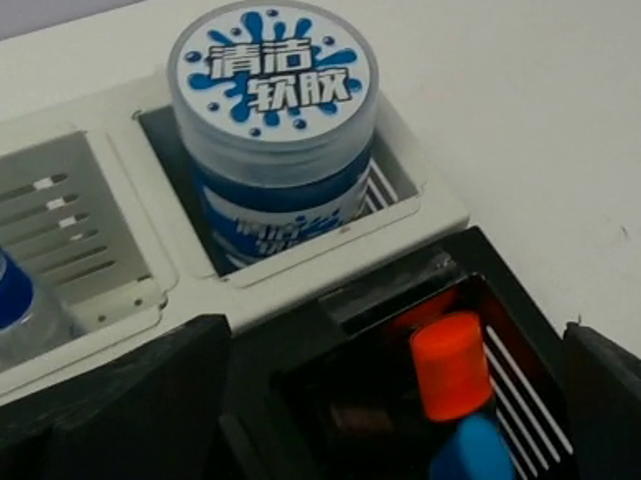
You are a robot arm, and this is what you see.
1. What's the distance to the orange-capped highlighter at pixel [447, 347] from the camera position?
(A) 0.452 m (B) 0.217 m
B
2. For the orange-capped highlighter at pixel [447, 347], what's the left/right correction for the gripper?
Right: 0.016 m
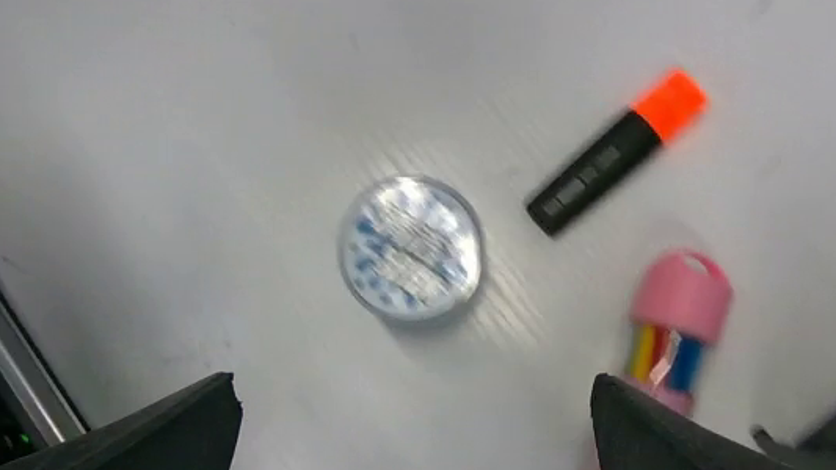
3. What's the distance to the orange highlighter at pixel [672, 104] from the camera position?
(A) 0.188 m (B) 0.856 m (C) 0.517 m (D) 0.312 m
D
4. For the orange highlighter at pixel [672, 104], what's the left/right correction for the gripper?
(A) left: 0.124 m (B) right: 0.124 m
B
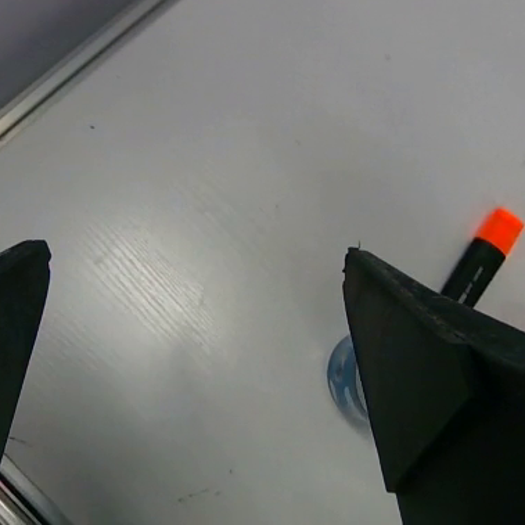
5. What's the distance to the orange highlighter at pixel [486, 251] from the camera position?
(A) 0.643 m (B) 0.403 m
B
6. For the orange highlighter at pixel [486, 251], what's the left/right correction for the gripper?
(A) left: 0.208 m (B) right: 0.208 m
B
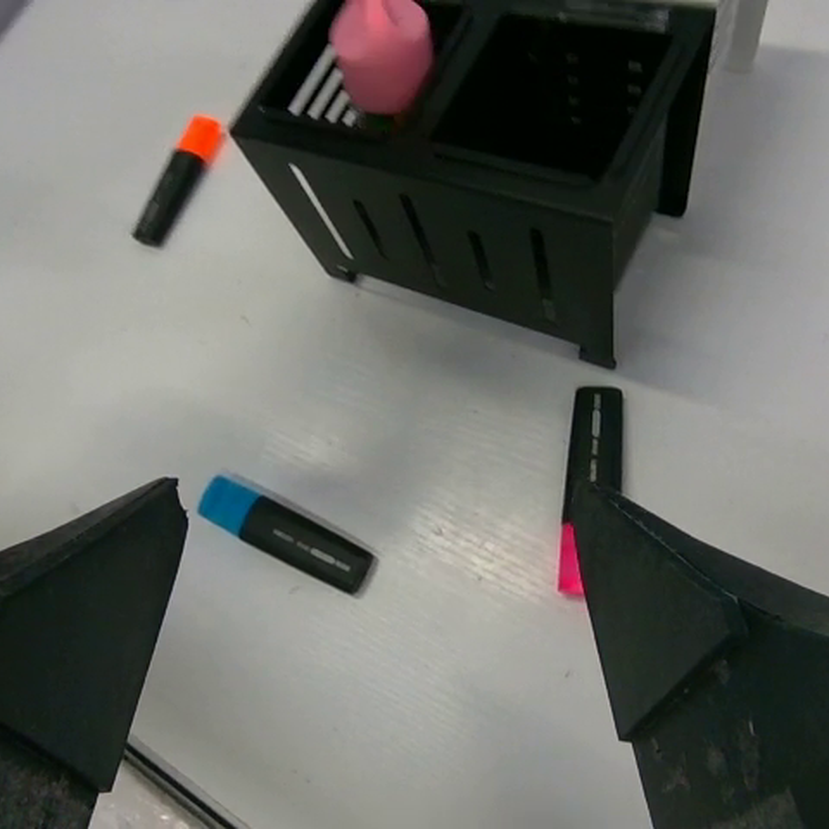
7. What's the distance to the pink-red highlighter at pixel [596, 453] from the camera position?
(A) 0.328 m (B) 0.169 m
A
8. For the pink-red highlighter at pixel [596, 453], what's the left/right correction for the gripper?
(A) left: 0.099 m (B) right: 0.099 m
B
